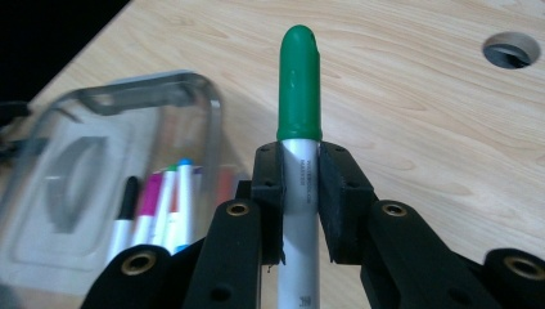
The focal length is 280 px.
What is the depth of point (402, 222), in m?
0.067
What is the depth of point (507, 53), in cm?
29.1
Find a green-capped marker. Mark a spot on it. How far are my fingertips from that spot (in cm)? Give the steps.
Where the fingertips would meet: pixel (294, 170), depth ≈ 11.2 cm
Green-capped marker: pixel (300, 97), depth ≈ 10.5 cm
Forward = object depth - fingertip depth = 10.5 - 11.2 = -0.7 cm
Right of the fingertips ≈ 0.2 cm
Down from the fingertips ≈ -2.8 cm
Total distance = sqrt(forward^2 + right^2 + down^2) = sqrt((-0.7)^2 + 0.2^2 + (-2.8)^2) = 2.9 cm
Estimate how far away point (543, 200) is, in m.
0.229
